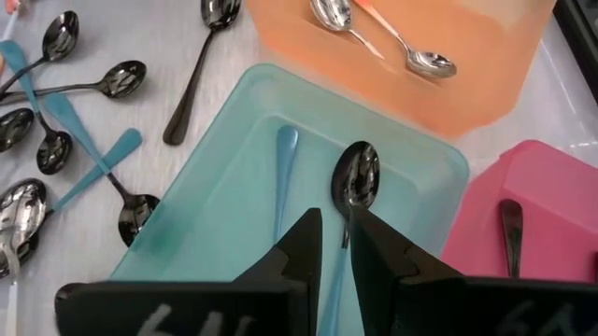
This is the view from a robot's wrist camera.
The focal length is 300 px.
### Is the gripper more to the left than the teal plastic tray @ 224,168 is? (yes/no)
no

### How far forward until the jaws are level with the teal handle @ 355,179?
14.0 cm

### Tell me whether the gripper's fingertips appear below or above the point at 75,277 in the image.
above

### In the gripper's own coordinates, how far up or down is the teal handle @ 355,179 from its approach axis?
4.2 cm down

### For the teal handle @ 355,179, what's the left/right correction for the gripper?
3.3 cm right

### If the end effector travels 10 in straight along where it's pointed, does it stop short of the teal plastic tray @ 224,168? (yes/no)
no

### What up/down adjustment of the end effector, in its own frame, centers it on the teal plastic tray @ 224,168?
4.2 cm down

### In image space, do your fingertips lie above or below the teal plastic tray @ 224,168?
below

